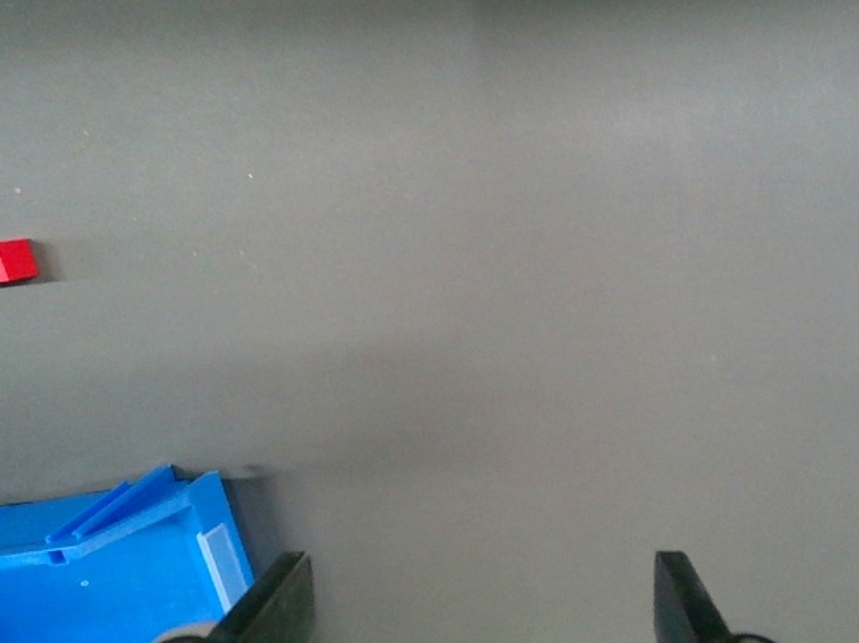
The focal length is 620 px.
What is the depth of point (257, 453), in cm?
62.3
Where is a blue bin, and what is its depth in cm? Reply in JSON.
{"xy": [124, 564], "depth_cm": 64.5}
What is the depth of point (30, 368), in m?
0.60
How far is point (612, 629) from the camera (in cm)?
67.4
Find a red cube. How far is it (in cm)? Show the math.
Location: (19, 266)
Endpoints: (19, 239), (19, 279)
Span in pixels = 279 − 239 = 40 px
Actual span ≈ 3.7 cm
Distance = focal length × actual span / span in pixels = 620 × 3.7 / 40 = 57.4 cm
